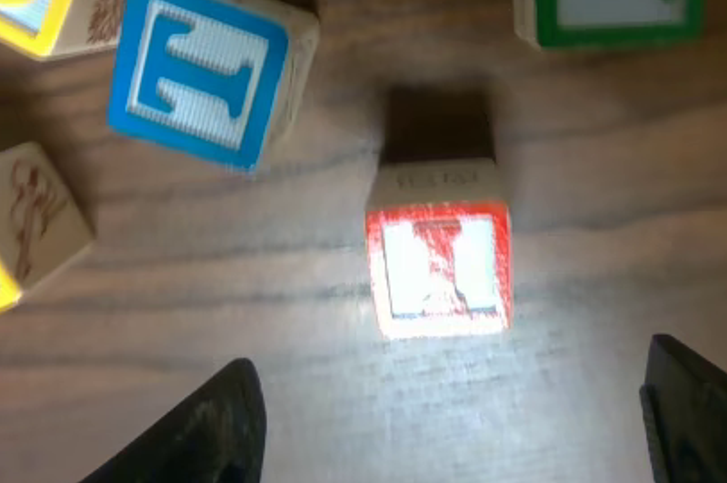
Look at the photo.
For this frame, decide whether the end effector is aligned with the wooden cube seen at column 436, row 206 to within 0.008 metres. Reply YES or NO. Answer: NO
Still short of the wooden cube seen at column 436, row 206 after the jaws advance 0.013 metres straight ahead? Reply YES or NO. Answer: YES
